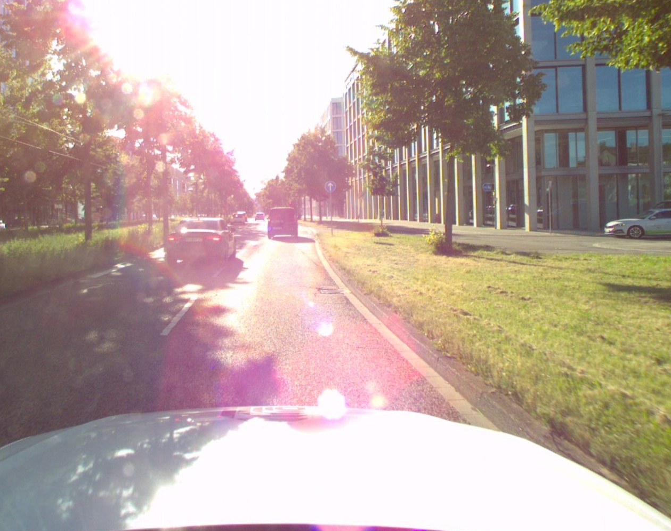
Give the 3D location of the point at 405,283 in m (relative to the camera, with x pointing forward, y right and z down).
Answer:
(9.53, 1.15, 0.29)

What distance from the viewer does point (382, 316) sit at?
779 cm

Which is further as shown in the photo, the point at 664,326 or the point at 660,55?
the point at 660,55

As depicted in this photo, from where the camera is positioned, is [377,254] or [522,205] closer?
[377,254]

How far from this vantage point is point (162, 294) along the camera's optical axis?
9.54 meters

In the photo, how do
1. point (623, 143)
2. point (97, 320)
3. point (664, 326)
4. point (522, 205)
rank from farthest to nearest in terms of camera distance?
point (522, 205)
point (623, 143)
point (97, 320)
point (664, 326)

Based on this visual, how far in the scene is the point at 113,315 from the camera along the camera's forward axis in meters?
7.42

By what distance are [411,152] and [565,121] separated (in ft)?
88.4

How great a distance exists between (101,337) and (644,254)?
14.0 metres

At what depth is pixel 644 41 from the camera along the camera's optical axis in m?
6.43

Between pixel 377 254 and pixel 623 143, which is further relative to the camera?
pixel 623 143

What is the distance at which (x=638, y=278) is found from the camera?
11057 millimetres

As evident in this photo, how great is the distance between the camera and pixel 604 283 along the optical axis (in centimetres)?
1034

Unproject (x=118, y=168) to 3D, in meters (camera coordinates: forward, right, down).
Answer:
(54.50, -24.56, -10.65)

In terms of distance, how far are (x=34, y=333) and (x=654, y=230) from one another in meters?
28.9

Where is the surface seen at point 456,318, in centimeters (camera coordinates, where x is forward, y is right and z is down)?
(663, 139, 60)

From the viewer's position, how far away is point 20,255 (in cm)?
1067

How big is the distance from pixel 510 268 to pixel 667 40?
7067 millimetres

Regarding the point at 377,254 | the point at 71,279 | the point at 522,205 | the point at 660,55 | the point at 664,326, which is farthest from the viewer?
the point at 522,205

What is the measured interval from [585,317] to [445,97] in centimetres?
1107

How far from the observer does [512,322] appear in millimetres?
6370

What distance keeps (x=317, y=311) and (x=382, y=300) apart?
1.02 metres

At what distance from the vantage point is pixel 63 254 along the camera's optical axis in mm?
12143
